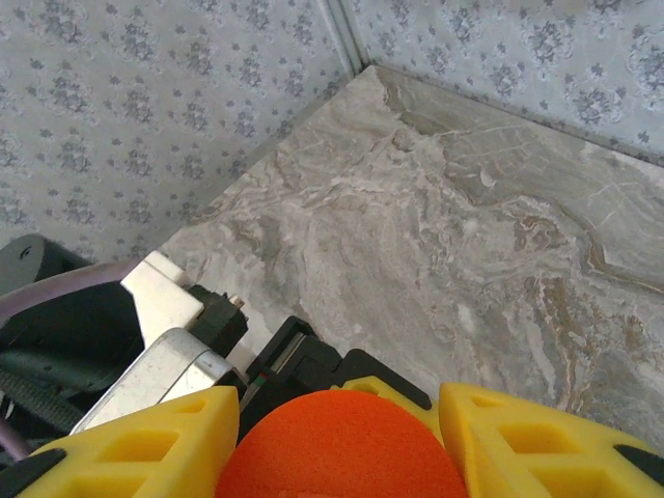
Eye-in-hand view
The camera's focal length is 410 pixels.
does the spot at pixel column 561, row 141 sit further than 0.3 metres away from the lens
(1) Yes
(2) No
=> 1
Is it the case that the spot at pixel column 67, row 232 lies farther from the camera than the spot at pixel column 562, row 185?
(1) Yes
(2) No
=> 1
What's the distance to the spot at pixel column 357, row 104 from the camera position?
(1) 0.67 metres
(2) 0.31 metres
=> 1
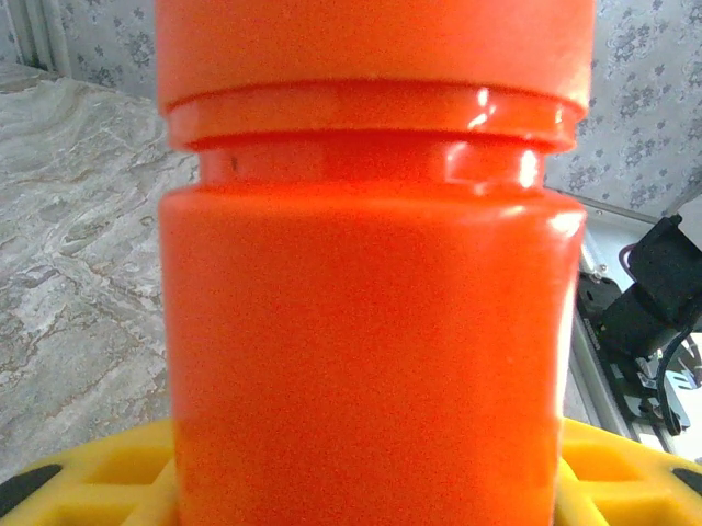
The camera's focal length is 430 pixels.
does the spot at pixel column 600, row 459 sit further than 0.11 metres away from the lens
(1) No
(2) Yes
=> 1
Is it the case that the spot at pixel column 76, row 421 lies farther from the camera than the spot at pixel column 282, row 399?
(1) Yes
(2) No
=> 1
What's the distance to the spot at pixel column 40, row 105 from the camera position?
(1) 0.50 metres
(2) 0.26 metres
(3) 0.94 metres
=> 1
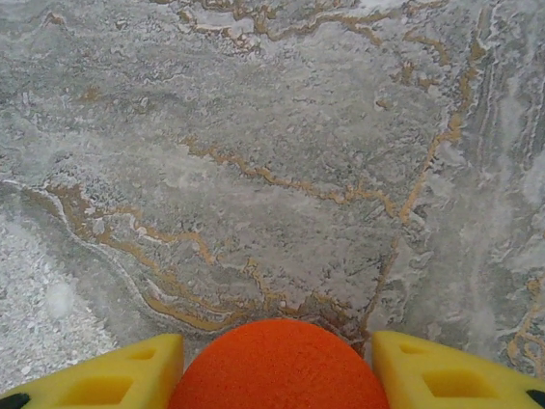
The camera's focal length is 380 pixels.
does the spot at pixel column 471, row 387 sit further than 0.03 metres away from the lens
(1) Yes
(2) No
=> 1
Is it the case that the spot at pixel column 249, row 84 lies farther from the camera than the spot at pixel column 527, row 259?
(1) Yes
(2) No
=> 1
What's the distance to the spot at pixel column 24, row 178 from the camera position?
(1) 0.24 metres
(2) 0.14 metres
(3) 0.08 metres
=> 2
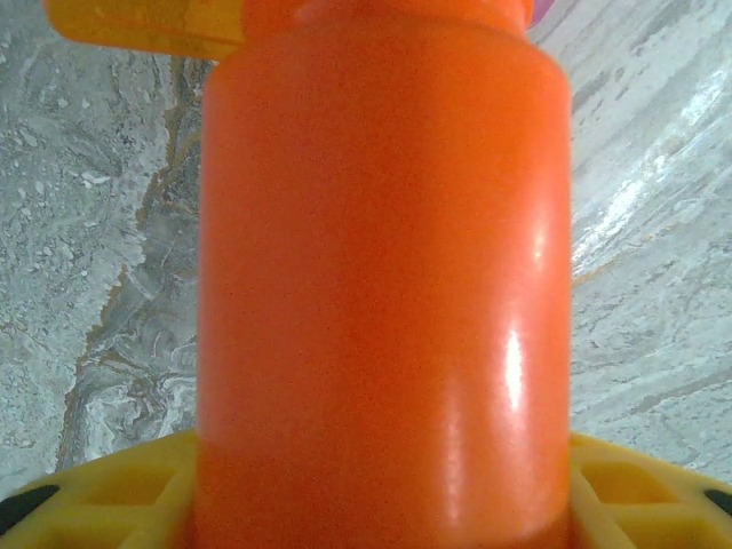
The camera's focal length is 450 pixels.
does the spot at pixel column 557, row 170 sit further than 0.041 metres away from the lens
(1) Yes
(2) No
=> 1
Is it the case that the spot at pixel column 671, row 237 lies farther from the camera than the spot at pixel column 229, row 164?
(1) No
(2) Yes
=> 2
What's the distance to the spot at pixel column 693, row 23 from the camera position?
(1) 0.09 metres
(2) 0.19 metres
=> 1
